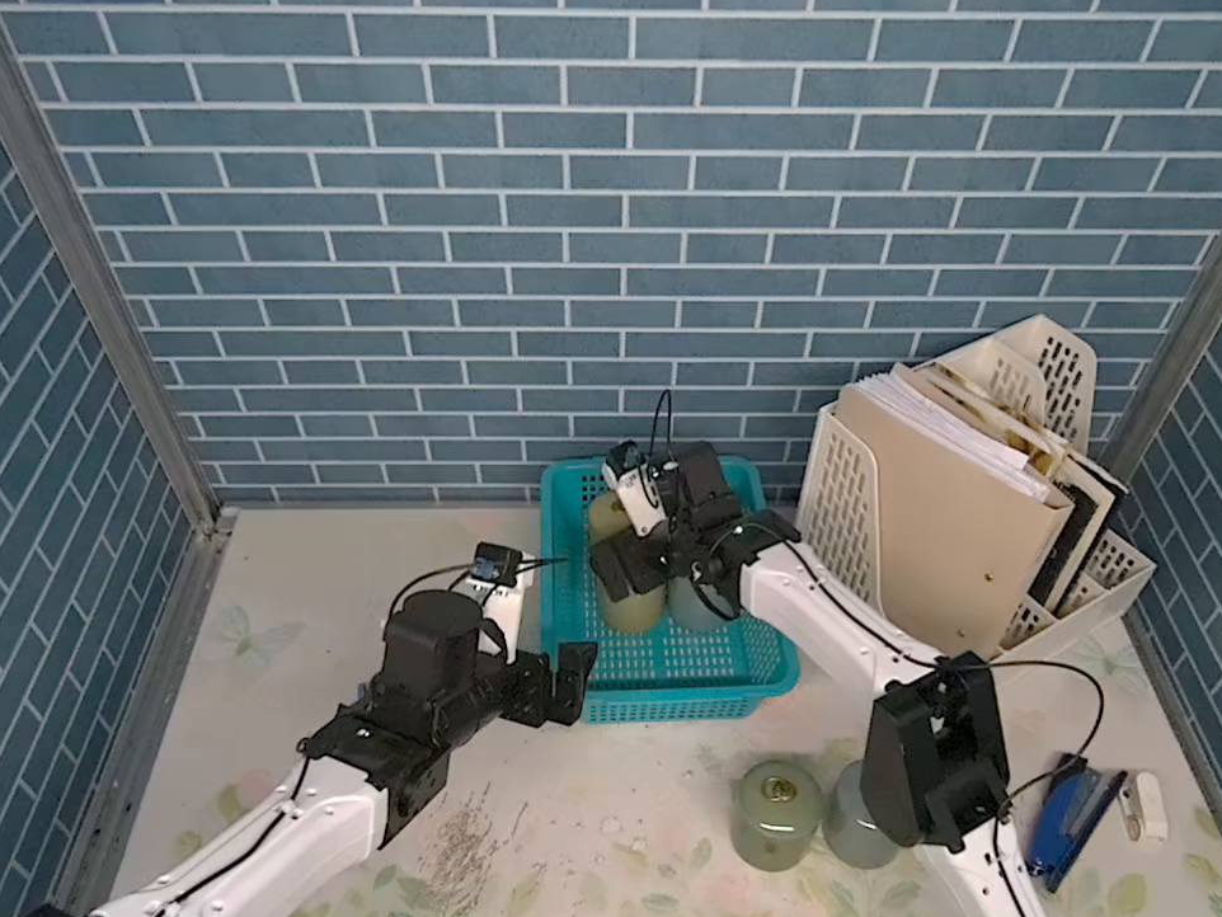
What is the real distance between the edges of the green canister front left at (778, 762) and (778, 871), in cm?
11.3
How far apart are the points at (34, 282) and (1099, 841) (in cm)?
119.7
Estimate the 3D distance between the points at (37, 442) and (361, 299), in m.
0.36
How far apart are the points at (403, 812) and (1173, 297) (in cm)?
100.1
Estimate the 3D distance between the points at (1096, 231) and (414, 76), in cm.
70.8
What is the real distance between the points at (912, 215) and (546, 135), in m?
0.38
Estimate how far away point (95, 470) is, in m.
1.03
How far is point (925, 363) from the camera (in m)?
1.00
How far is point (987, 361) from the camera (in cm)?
104.8
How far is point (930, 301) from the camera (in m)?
1.05
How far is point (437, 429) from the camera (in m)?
1.18
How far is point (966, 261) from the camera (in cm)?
101.0
